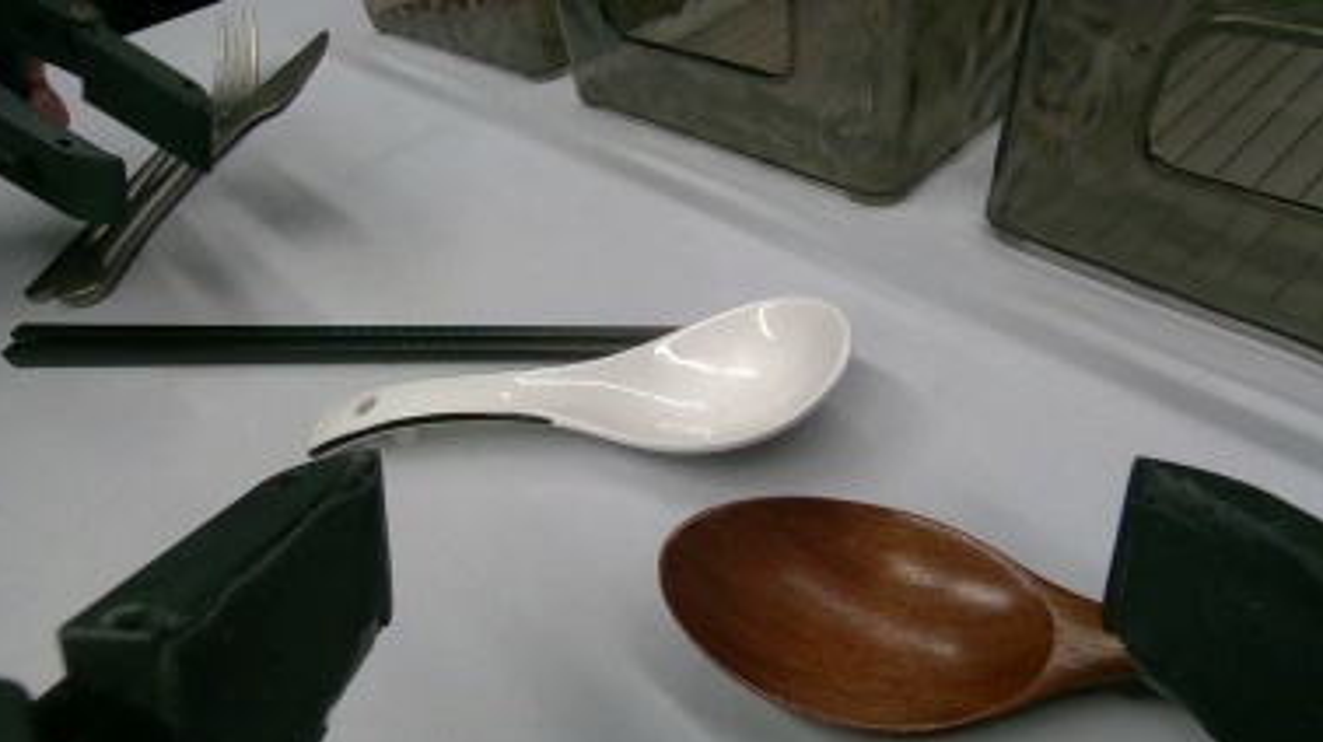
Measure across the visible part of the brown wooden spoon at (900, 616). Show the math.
Real size ≈ 3.7 cm
Endpoints: (877, 731), (920, 518)
Apparent size = sqrt((920 - 877)^2 + (731 - 518)^2) = 217 px
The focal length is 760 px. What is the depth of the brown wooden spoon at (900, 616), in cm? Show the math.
Distance = focal length * real size / apparent size = 760 * 3.7 / 217 = 13.0 cm
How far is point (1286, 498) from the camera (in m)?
0.141
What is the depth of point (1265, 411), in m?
0.154
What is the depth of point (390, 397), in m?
0.182
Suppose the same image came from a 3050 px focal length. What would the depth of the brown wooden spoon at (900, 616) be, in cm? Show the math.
Distance = focal length * real size / apparent size = 3050 * 3.7 / 217 = 52.0 cm
